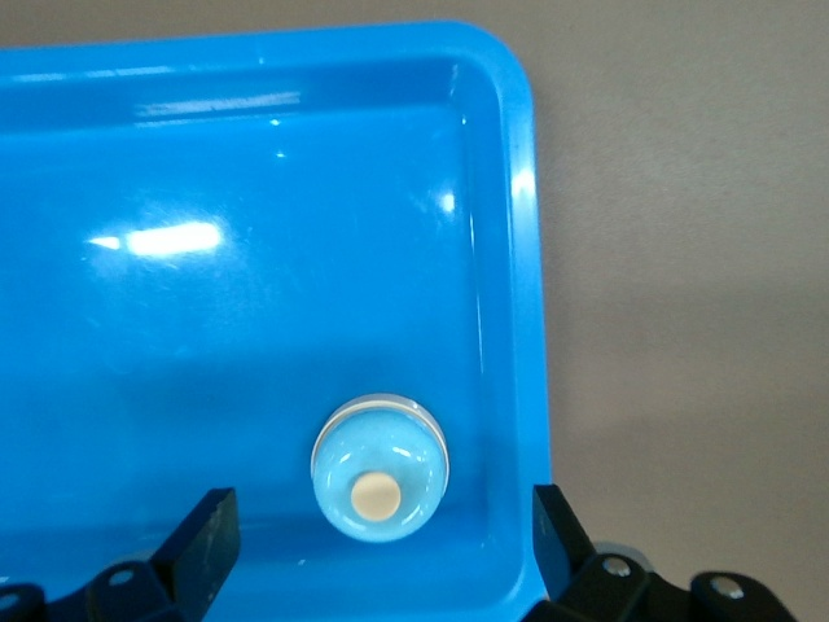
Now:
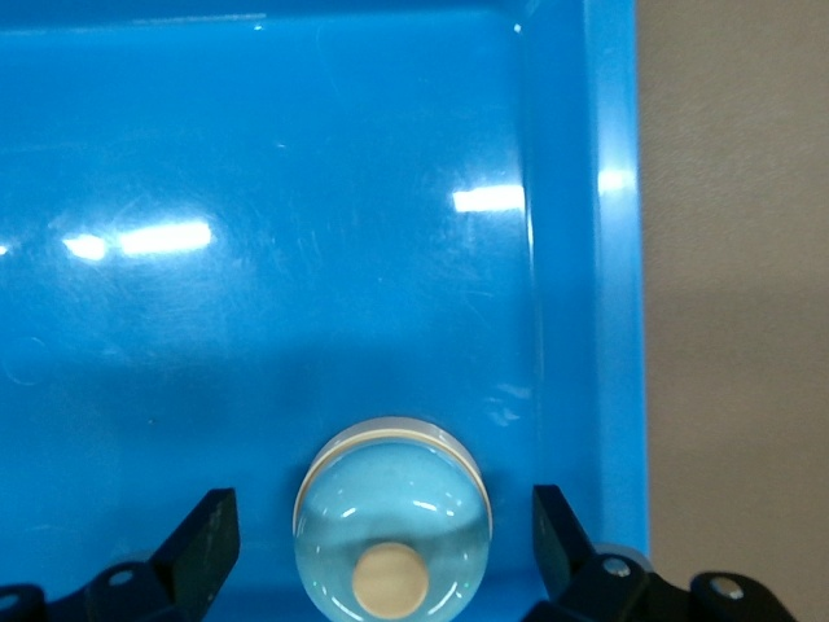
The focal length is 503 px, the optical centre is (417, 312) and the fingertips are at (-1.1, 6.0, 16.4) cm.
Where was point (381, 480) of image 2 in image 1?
[371, 434]
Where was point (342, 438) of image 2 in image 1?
[345, 407]
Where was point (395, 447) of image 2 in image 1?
[381, 413]
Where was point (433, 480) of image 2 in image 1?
[407, 435]
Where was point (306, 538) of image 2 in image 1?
[320, 474]
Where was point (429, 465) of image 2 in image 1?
[404, 425]
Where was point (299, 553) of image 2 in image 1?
[316, 484]
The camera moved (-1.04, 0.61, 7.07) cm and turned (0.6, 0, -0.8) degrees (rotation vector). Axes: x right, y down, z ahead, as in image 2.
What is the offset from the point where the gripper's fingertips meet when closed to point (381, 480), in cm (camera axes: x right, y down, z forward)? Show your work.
Same point in image 1: (371, 434)
Lens distortion: small
With the camera's turn undone = (371, 434) rotated by (-0.6, 0, 0.8) degrees = (369, 439)
Shift in y = 439 - 480 = -41 px
Pixels from centre = 439 - 312 = 127 px
Depth = (focal length * move down - pixels from centre * move ahead) / shift = (503 * 0.61 - 127 * 7.07) / (-41) = (306.83 - 897.89) / (-41) = -591.06 / (-41) = 14.4 cm
Right of the camera = (x - centre x) * depth / focal length = (381 - 417) * 14.4 / 503 = -1.0 cm
Down from the camera = (y - centre y) * depth / focal length = (480 - 312) * 14.4 / 503 = 4.8 cm
From the fingertips = (right, down, depth) - fingertips = (-1.0, 4.8, 14.4) - (-1.1, 6.0, 16.4) = (0.1, -1.2, -2.0) cm
Between the fingers? maybe
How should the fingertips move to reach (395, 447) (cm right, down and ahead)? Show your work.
Same point in image 1: (381, 413)
Lens distortion: small
With the camera's turn undone = (381, 413) rotated by (-0.6, 0, 0.8) degrees = (379, 418)
Shift in y = 418 - 447 = -29 px
Pixels from centre = 418 - 312 = 106 px
Depth = (focal length * move down - pixels from centre * move ahead) / shift = (503 * 0.61 - 106 * 7.07) / (-29) = (306.83 - 749.42) / (-29) = -442.59 / (-29) = 15.3 cm
Right of the camera = (x - centre x) * depth / focal length = (395 - 417) * 15.3 / 503 = -0.7 cm
Down from the camera = (y - centre y) * depth / focal length = (447 - 312) * 15.3 / 503 = 4.1 cm
From the fingertips = (right, down, depth) - fingertips = (-0.7, 4.1, 15.3) - (-1.1, 6.0, 16.4) = (0.4, -1.9, -1.1) cm
Between the fingers? no
